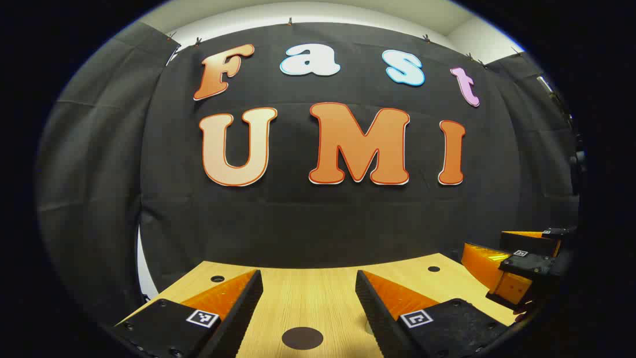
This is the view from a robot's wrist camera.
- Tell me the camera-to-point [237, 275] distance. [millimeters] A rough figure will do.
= 612
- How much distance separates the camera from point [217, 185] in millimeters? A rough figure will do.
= 689
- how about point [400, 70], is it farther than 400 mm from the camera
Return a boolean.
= true
